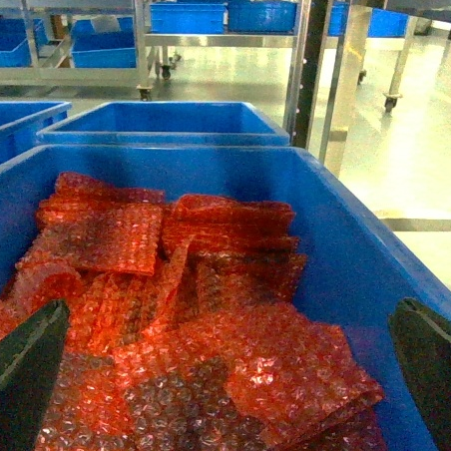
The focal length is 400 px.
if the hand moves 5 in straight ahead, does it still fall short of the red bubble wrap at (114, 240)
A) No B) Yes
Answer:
B
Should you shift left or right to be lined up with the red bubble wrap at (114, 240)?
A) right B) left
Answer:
B
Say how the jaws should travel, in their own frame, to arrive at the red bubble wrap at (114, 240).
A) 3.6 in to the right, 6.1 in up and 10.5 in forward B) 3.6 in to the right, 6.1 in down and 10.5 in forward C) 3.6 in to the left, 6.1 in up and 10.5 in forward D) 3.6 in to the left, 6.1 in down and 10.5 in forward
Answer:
D
